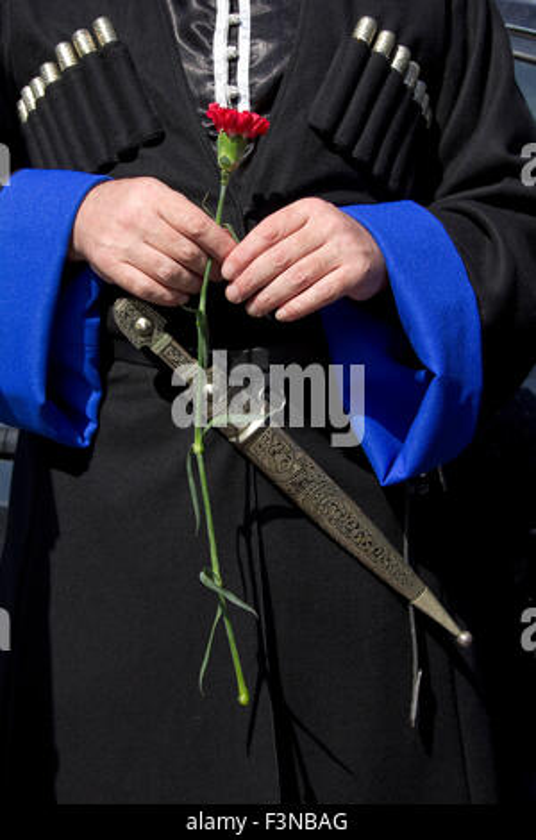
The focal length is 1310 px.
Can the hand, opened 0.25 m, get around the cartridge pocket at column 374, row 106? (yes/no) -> yes
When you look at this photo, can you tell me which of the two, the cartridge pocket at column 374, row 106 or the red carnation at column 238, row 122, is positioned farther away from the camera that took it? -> the cartridge pocket
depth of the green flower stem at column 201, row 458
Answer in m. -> 1.038 m
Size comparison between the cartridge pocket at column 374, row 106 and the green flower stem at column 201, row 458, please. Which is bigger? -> the green flower stem
